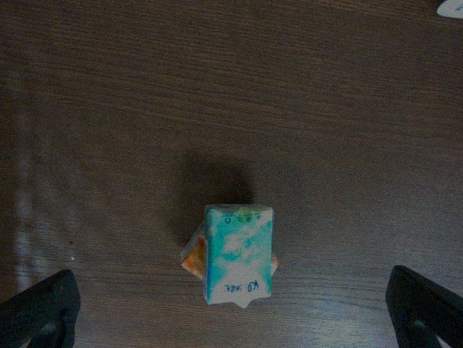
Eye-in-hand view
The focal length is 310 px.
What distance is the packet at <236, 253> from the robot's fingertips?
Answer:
~147 mm
